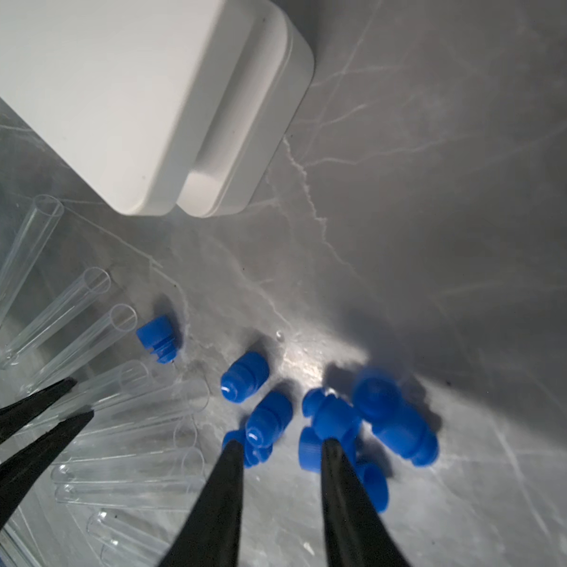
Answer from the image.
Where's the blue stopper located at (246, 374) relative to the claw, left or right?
left
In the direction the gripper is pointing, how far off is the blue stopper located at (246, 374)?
roughly 38 millimetres
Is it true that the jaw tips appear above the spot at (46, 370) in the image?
no
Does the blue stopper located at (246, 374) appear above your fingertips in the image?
yes
